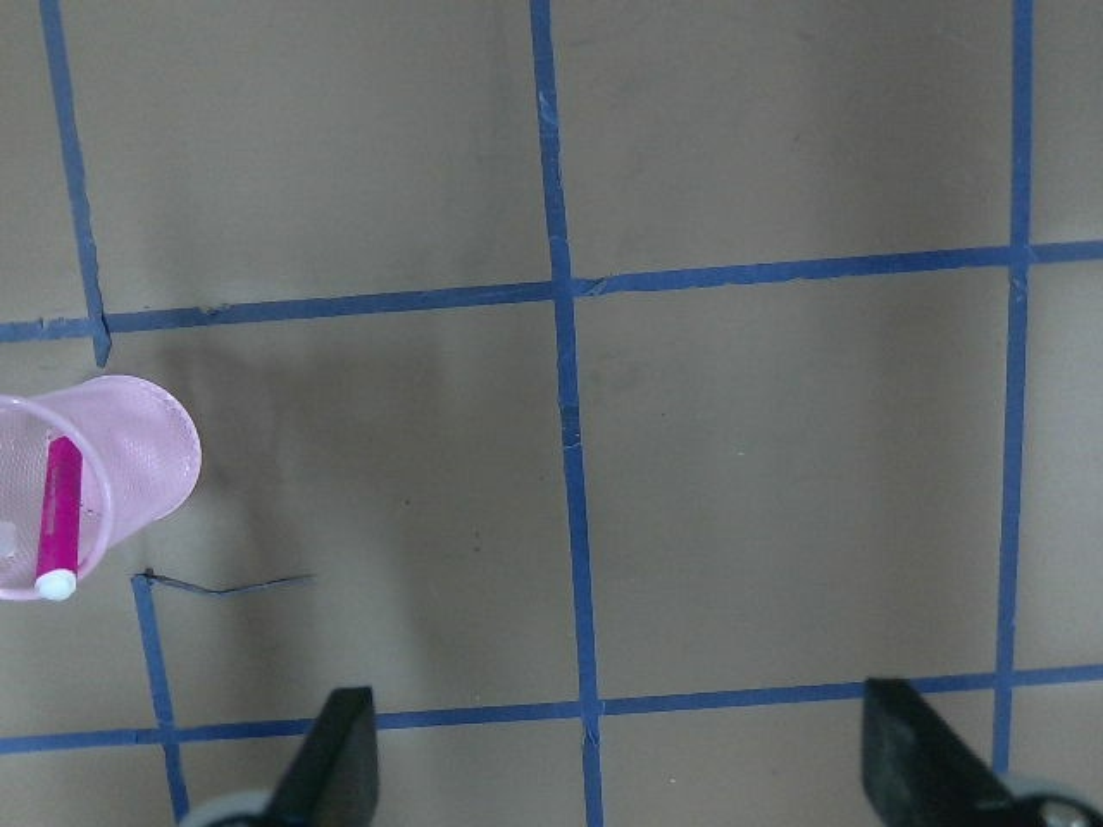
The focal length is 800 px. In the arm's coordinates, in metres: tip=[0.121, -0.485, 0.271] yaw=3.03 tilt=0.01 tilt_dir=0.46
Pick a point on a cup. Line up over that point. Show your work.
Cup: pixel (123, 464)
Going straight down, the gripper lands at: (581, 461)
Offset right in the image ≈ -0.205 m
Offset up in the image ≈ 0.017 m
Image right, in the arm's axes = (cos(yaw), sin(yaw)) = (cos(3.03), sin(3.03)) = (-0.994, 0.111)
Image up, in the arm's axes = (-sin(yaw), cos(yaw)) = (-0.111, -0.994)
Move = offset right × image right + offset up × image up = -0.205 × (-0.994, 0.111) + 0.017 × (-0.111, -0.994) = (0.202, -0.040) m
Goal = tip + move = (0.121, -0.485) + (0.202, -0.040) = (0.323, -0.525) m
Length of the move = √(0.202² + (-0.040)²) = 0.206 m
Lined up before moving (within 0.02 m)? 0.206 ≥ 0.02, so no
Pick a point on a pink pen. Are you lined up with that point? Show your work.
Pink pen: pixel (61, 516)
Going straight down, the gripper lands at: (581, 461)
Offset right in the image ≈ -0.230 m
Offset up in the image ≈ -0.004 m
Image right, in the arm's axes = (cos(yaw), sin(yaw)) = (cos(3.03), sin(3.03)) = (-0.994, 0.111)
Image up, in the arm's axes = (-sin(yaw), cos(yaw)) = (-0.111, -0.994)
Move = offset right × image right + offset up × image up = -0.230 × (-0.994, 0.111) + (-0.004) × (-0.111, -0.994) = (0.229, -0.022) m
Goal = tip + move = (0.121, -0.485) + (0.229, -0.022) = (0.350, -0.507) m
Length of the move = √(0.229² + (-0.022)²) = 0.230 m
Lined up (within 0.02 m)? 0.230 ≥ 0.02, so no
